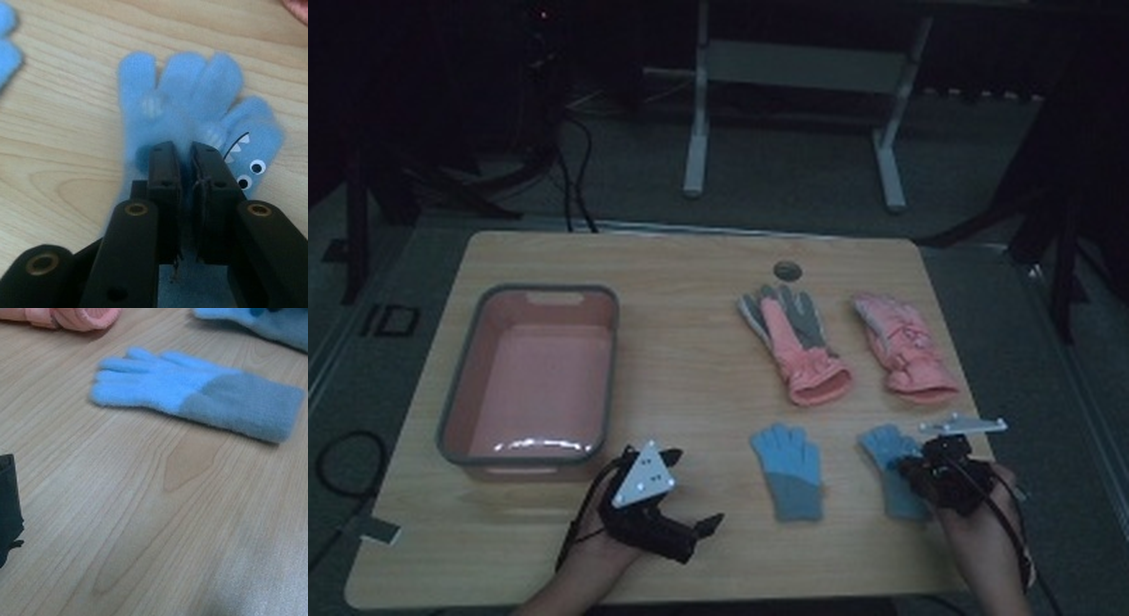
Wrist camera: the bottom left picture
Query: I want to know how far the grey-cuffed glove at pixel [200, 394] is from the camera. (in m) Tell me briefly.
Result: 0.192 meters or so.
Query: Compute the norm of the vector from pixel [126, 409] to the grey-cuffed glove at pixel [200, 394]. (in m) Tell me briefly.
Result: About 0.048 meters.
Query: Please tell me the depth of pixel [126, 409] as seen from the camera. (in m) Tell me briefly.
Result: Maybe 0.195 meters.
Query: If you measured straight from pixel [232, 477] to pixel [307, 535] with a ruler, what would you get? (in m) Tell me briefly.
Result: Straight line: 0.044 meters.
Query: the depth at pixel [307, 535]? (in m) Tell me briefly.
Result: The depth is 0.145 meters.
